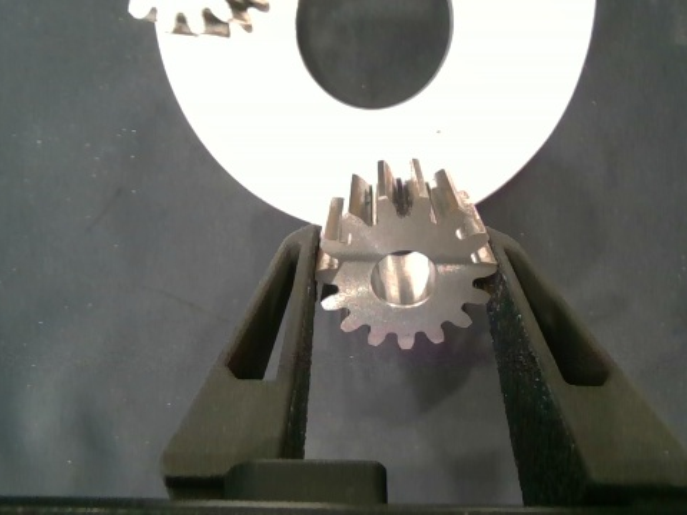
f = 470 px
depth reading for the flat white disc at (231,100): 16.0 centimeters
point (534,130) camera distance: 15.8 centimeters
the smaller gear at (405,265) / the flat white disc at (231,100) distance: 9.0 centimeters
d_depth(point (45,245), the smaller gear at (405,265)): 7.6 centimeters
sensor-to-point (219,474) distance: 6.5 centimeters
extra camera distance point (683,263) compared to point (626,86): 2.7 centimeters
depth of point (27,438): 22.8 centimeters
